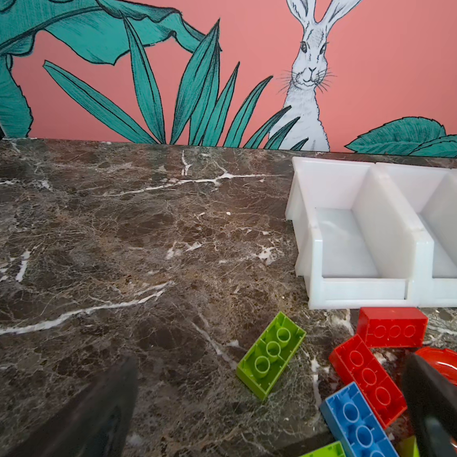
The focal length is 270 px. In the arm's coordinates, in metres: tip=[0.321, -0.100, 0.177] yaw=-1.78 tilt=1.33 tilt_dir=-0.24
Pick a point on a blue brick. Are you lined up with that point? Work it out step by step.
Blue brick: at (353, 423)
Where the gripper would land if it went straight down: below the picture
Offset right in the picture ≈ 0.093 m
Offset up in the picture ≈ 0.025 m
Picture right, in the arm's axes = (cos(yaw), sin(yaw)) = (cos(-1.78), sin(-1.78)) = (-0.208, -0.978)
Picture up, in the arm's axes = (-sin(yaw), cos(yaw)) = (0.978, -0.208)
Move = offset right × picture right + offset up × picture up = 0.093 × (-0.208, -0.978) + 0.025 × (0.978, -0.208) = (0.005, -0.096) m
New position = tip + move = (0.321, -0.100) + (0.005, -0.096) = (0.326, -0.196) m
Distance to move = √(0.005² + (-0.096)²) = 0.096 m
Lined up (within 0.02 m)? 0.096 ≥ 0.02, so no
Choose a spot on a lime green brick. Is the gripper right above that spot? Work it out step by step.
Lime green brick: at (270, 353)
Where the gripper would land if it went straight down: below the picture
Offset right in the picture ≈ 0.027 m
Offset up in the picture ≈ 0.074 m
Picture right, in the arm's axes = (cos(yaw), sin(yaw)) = (cos(-1.78), sin(-1.78)) = (-0.208, -0.978)
Picture up, in the arm's axes = (-sin(yaw), cos(yaw)) = (0.978, -0.208)
Move = offset right × picture right + offset up × picture up = 0.027 × (-0.208, -0.978) + 0.074 × (0.978, -0.208) = (0.067, -0.042) m
New position = tip + move = (0.321, -0.100) + (0.067, -0.042) = (0.388, -0.142) m
Distance to move = √(0.067² + (-0.042)²) = 0.079 m
Lined up (within 0.02 m)? 0.079 ≥ 0.02, so no
